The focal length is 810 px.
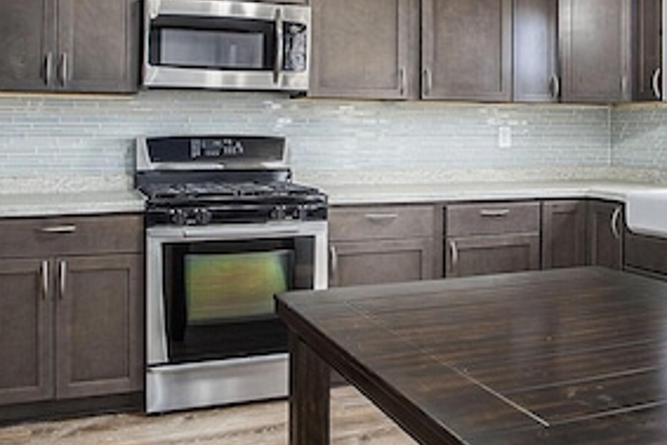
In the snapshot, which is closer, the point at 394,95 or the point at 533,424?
the point at 533,424

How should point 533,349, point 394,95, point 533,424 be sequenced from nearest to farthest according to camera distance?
point 533,424
point 533,349
point 394,95

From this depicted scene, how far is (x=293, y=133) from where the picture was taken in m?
4.29

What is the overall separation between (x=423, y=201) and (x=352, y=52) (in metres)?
0.84

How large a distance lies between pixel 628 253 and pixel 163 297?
2.17m

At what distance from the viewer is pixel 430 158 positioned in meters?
4.56

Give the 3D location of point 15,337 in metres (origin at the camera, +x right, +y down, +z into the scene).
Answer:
(-1.26, 0.45, 3.43)

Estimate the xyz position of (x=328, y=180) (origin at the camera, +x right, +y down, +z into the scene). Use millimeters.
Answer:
(-18, -234, 4359)

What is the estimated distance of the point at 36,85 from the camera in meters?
3.62

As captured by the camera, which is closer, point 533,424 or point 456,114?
point 533,424

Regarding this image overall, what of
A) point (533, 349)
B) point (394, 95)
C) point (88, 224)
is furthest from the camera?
point (394, 95)

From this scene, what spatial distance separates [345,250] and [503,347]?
7.36 feet

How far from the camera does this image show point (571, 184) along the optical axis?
449 centimetres

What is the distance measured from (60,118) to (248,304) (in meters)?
1.30

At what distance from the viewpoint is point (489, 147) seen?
469cm

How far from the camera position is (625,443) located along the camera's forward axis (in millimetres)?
1112

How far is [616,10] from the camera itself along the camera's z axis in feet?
14.0

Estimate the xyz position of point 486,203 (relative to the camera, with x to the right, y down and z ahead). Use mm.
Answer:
(759, -97, 3968)

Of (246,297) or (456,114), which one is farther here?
(456,114)

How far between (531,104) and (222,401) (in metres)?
2.38

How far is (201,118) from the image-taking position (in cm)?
414

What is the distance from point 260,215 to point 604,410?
251 centimetres

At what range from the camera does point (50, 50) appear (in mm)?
3619
